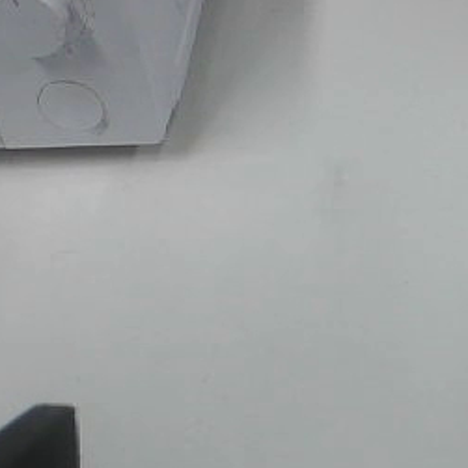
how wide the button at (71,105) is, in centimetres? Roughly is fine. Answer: My estimate is 3cm.
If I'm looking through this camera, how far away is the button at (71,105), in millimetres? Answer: Maybe 508mm.
